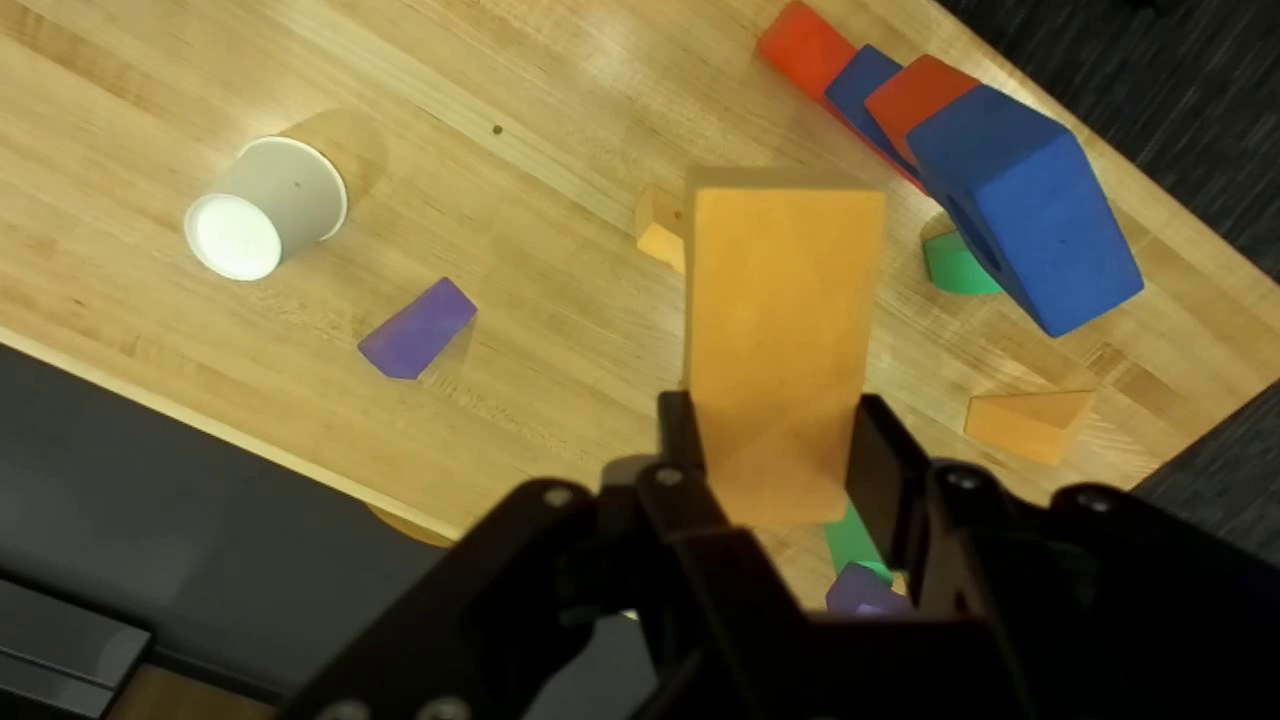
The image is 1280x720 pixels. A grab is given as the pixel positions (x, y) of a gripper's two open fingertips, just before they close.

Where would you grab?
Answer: [[1032, 463], [1052, 386]]

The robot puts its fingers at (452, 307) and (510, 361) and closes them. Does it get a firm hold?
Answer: No

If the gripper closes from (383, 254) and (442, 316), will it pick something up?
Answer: No

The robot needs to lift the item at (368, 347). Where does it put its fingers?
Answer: [[382, 311], [437, 362]]

